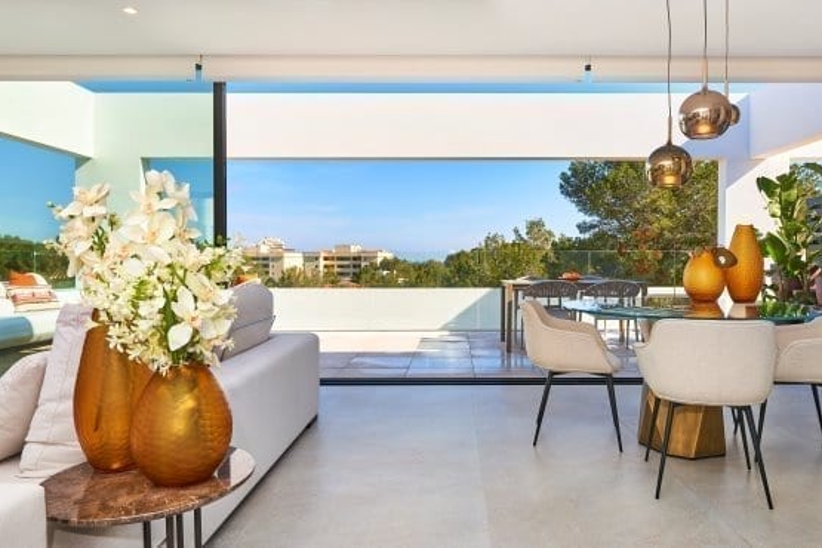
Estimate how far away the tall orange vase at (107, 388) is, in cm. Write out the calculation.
Edge pixels: (95, 323), (117, 471)
True size ≈ 30.8 cm
Apparent size = √((117 − 95)² + (471 − 323)²) = 150 px
Focal length ≈ 670 px
Distance from the camera = focal length × true size ÷ apparent size = 670 × 30.8 ÷ 150 = 137.6 cm
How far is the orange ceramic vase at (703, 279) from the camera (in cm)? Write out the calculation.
Edge pixels: (703, 247), (703, 304)
True size ≈ 28.6 cm
Apparent size = 304 − 247 = 57 px
Distance from the camera = focal length × true size ÷ apparent size = 670 × 28.6 ÷ 57 = 336.2 cm
